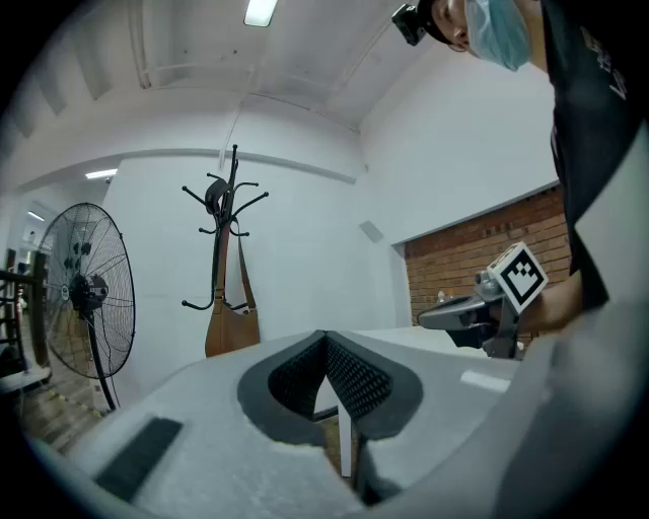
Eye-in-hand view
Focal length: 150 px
Given 70 cm, is pixel (334, 248) nearer the camera than that?
1) Yes
2) No
2) No
the depth at pixel (397, 271)?
1) 81.9 cm
2) 128.2 cm
3) 200.7 cm
4) 52.3 cm
2) 128.2 cm
What's the camera's distance to pixel (249, 127)?
1) 110.0 cm
2) 74.0 cm
3) 163.6 cm
1) 110.0 cm
What's the camera depth reading for pixel (270, 314)?
1) 61.4 cm
2) 92.5 cm
2) 92.5 cm
Let me know the depth of pixel (296, 266).
1) 54.4 cm
2) 108.0 cm
2) 108.0 cm
which one closer to camera, pixel (461, 327) or pixel (372, 370)?
1) pixel (372, 370)
2) pixel (461, 327)
1) pixel (372, 370)
How far would I have to move to get from pixel (334, 248) to pixel (397, 271) in a straight line?
1) 596.8 cm
2) 128.6 cm
3) 277.0 cm
4) 59.7 cm
4) 59.7 cm
